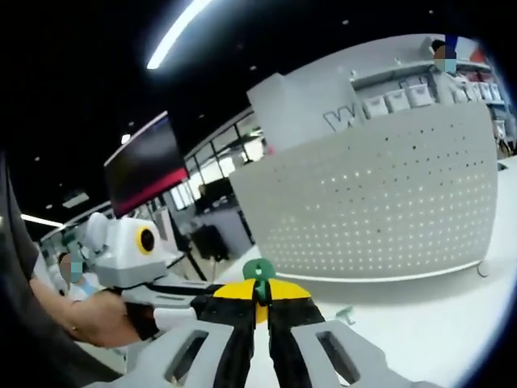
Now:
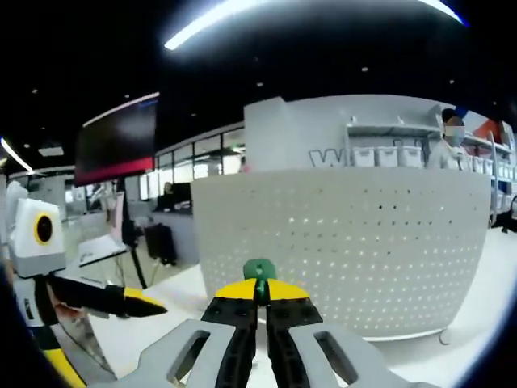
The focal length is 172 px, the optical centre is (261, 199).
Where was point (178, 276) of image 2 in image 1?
[237, 263]
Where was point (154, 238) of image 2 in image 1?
[203, 239]
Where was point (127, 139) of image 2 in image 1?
[153, 160]
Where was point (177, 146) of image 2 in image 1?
[196, 149]
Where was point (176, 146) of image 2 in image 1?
[195, 150]
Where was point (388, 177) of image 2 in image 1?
[388, 125]
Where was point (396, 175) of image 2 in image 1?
[394, 122]
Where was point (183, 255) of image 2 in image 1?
[234, 247]
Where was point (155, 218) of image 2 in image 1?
[198, 222]
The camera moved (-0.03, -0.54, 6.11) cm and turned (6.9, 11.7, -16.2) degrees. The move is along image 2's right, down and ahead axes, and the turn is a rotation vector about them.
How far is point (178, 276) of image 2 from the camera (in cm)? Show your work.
In image 1: (237, 263)
Lens distortion: too large to triangulate
Estimated depth ≈ 58.6 cm
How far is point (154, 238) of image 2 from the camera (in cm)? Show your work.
In image 1: (203, 239)
Lens distortion: too large to triangulate
Estimated depth ≈ 218.1 cm
